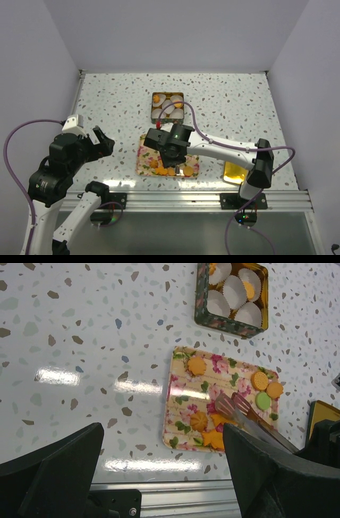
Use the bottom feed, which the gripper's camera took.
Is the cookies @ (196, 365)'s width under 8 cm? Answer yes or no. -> yes
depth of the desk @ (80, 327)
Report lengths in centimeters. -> around 38 cm
